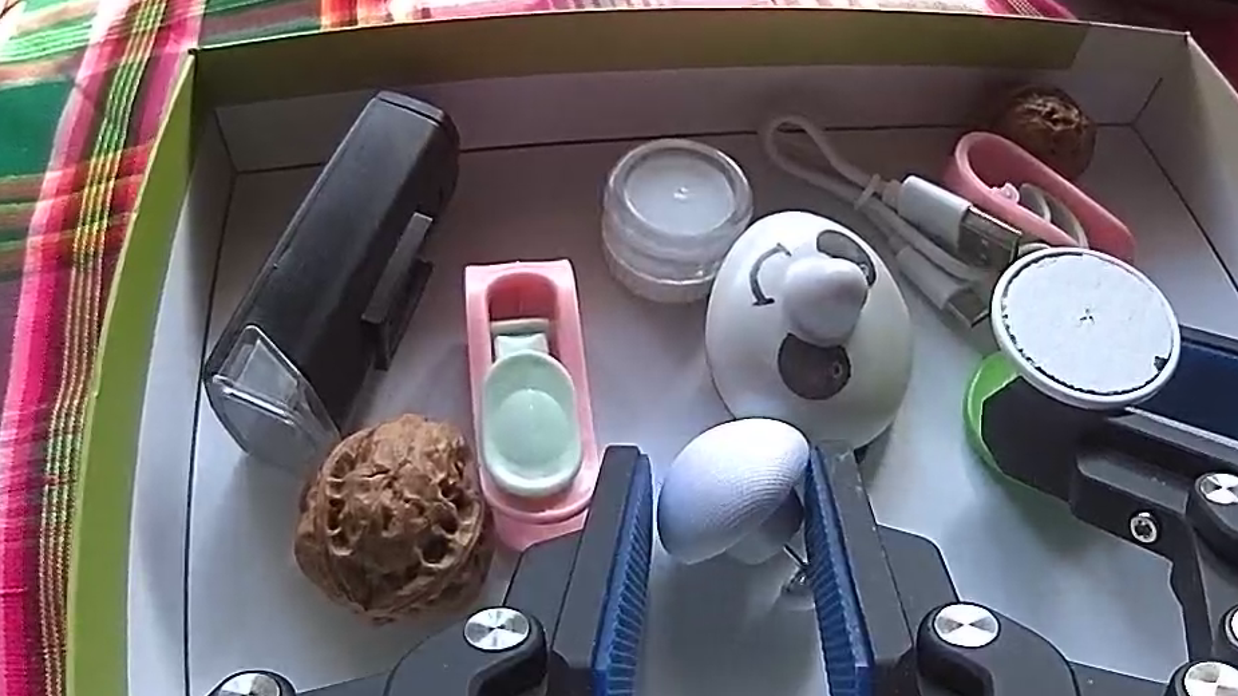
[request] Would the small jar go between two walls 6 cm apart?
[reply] yes
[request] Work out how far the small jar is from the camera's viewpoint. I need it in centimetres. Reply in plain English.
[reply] Around 14.7 cm.
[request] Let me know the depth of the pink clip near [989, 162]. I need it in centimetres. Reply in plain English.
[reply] It's 17.4 cm away.
